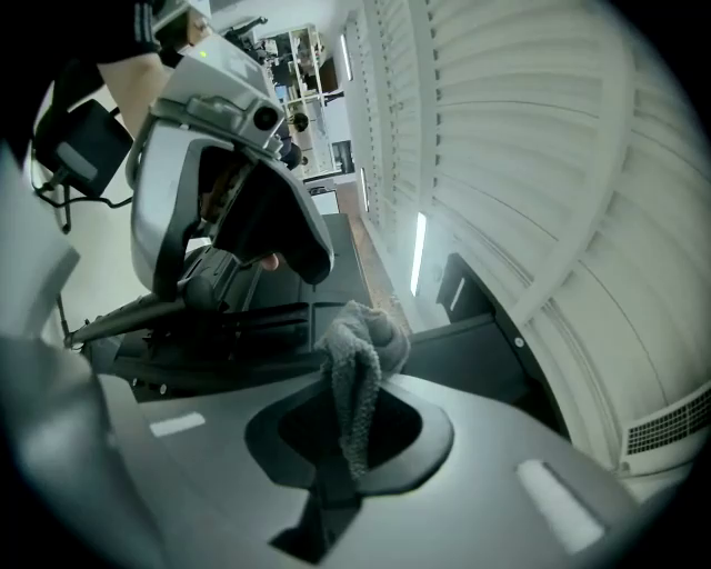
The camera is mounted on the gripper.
Check the photo: how much farther is the wall lamp at (419,248) than the cloth at (360,356)? (Unit: meters)
1.67 metres
If I'm looking through this camera, how far away is the surface at (430,156)? (Unit: meters)
1.59 metres
Please give distance of the wall lamp at (419,248) from the cloth at (360,356). (Unit: meters)
1.85 metres
Range to the surface at (332,315)? (Unit: meters)
0.28 metres
What's the depth to the surface at (436,201)? (Unit: meters)
1.91 metres
Camera distance of the surface at (464,227)? (Unit: meters)
1.51 metres
